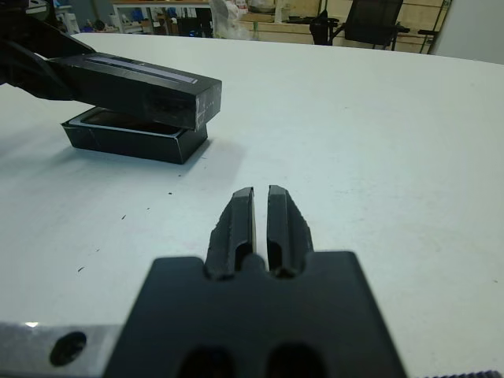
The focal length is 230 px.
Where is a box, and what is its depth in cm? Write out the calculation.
Position in the image: (135, 138)
Endpoints: (62, 123), (200, 145)
Apparent span = sqrt((200 - 62)^2 + (145 - 123)^2) = 140 px
Real span ≈ 11.2 cm
Distance from the camera = focal length * real span / apparent span = 230 * 11.2 / 140 = 18.4 cm
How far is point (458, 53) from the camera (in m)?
1.90
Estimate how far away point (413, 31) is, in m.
2.05
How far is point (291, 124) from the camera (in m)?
0.25
